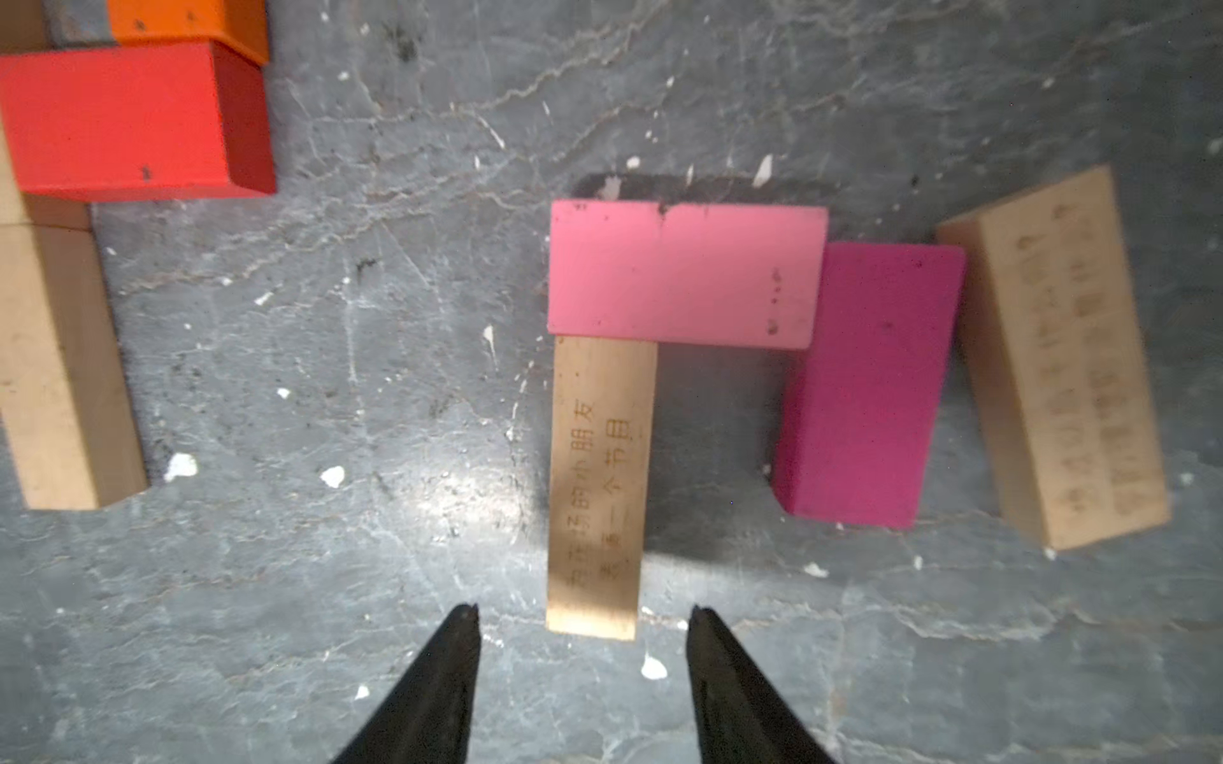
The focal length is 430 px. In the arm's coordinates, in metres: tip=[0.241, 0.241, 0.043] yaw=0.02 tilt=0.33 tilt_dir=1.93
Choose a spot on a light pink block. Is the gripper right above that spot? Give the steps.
Light pink block: pixel (685, 275)
Spot straight below the gripper: (599, 580)
Error right in the picture: about 0.019 m
Error up in the picture: about 0.073 m
Picture right, in the arm's axes = (cos(yaw), sin(yaw)) = (cos(0.02), sin(0.02)) = (1.000, 0.020)
Picture up, in the arm's axes = (-sin(yaw), cos(yaw)) = (-0.020, 1.000)
Move = error right * picture right + error up * picture up = 0.019 * (1.000, 0.020) + 0.073 * (-0.020, 1.000) = (0.018, 0.073) m
Target = tip + move = (0.241, 0.241) + (0.018, 0.073) = (0.259, 0.314) m
Length of the move = sqrt(0.018^2 + 0.073^2) = 0.075 m
Lined up (within 0.02 m)? 0.075 >= 0.02, so no
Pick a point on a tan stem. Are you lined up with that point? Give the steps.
Tan stem: pixel (594, 490)
Spot straight below the gripper: (599, 580)
Error right in the picture: about -0.002 m
Error up in the picture: about 0.023 m
Picture right, in the arm's axes = (cos(yaw), sin(yaw)) = (cos(0.02), sin(0.02)) = (1.000, 0.020)
Picture up, in the arm's axes = (-sin(yaw), cos(yaw)) = (-0.020, 1.000)
Move = error right * picture right + error up * picture up = -0.002 * (1.000, 0.020) + 0.023 * (-0.020, 1.000) = (-0.002, 0.023) m
Target = tip + move = (0.241, 0.241) + (-0.002, 0.023) = (0.239, 0.264) m
Length of the move = sqrt((-0.002)^2 + 0.023^2) = 0.023 m
Lined up (within 0.02 m)? 0.023 >= 0.02, so no
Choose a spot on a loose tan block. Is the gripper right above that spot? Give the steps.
Loose tan block: pixel (1060, 357)
Spot straight below the gripper: (599, 580)
Error right in the picture: about 0.100 m
Error up in the picture: about 0.056 m
Picture right, in the arm's axes = (cos(yaw), sin(yaw)) = (cos(0.02), sin(0.02)) = (1.000, 0.020)
Picture up, in the arm's axes = (-sin(yaw), cos(yaw)) = (-0.020, 1.000)
Move = error right * picture right + error up * picture up = 0.100 * (1.000, 0.020) + 0.056 * (-0.020, 1.000) = (0.099, 0.058) m
Target = tip + move = (0.241, 0.241) + (0.099, 0.058) = (0.340, 0.299) m
Length of the move = sqrt(0.099^2 + 0.058^2) = 0.115 m
Lined up (within 0.02 m)? 0.115 >= 0.02, so no
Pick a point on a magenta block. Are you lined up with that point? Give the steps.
Magenta block: pixel (867, 384)
Spot straight below the gripper: (599, 580)
Error right in the picture: about 0.061 m
Error up in the picture: about 0.050 m
Picture right, in the arm's axes = (cos(yaw), sin(yaw)) = (cos(0.02), sin(0.02)) = (1.000, 0.020)
Picture up, in the arm's axes = (-sin(yaw), cos(yaw)) = (-0.020, 1.000)
Move = error right * picture right + error up * picture up = 0.061 * (1.000, 0.020) + 0.050 * (-0.020, 1.000) = (0.060, 0.051) m
Target = tip + move = (0.241, 0.241) + (0.060, 0.051) = (0.301, 0.292) m
Length of the move = sqrt(0.060^2 + 0.051^2) = 0.079 m
Lined up (within 0.02 m)? 0.079 >= 0.02, so no
